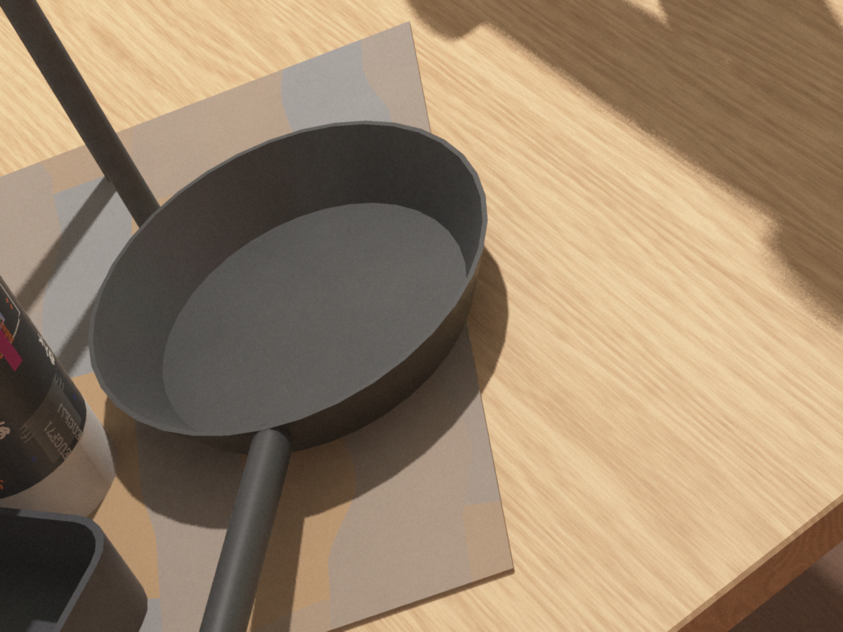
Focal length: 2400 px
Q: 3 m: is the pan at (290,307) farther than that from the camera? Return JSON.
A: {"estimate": false}
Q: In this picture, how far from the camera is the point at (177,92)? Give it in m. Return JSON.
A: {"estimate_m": 1.58}
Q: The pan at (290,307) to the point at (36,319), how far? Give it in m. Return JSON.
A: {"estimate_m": 0.18}
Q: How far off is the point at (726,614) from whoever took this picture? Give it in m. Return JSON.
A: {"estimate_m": 1.14}
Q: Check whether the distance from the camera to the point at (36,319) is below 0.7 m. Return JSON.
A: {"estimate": false}
